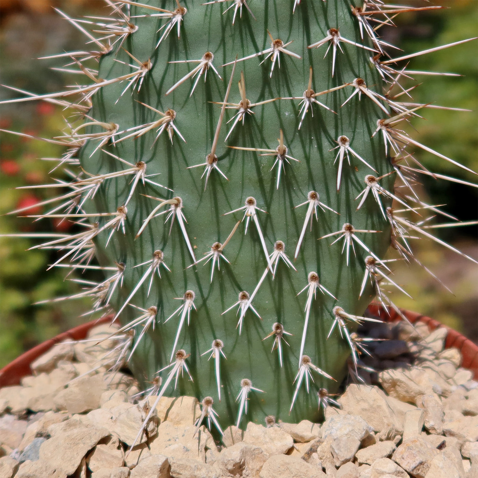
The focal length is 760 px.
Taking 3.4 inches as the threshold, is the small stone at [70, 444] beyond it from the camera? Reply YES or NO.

YES

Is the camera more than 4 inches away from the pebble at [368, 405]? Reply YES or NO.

YES

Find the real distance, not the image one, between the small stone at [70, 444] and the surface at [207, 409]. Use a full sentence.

The segment joining the small stone at [70, 444] and the surface at [207, 409] has a length of 1.5 inches.

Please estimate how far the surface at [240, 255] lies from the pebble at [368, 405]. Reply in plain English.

Straight-line distance, the surface at [240, 255] to the pebble at [368, 405]: 2.2 inches.

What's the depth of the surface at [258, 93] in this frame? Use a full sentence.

The photo places the surface at [258, 93] at a depth of 7.7 inches.

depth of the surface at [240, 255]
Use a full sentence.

The camera sees the surface at [240, 255] at a depth of 8.0 inches.

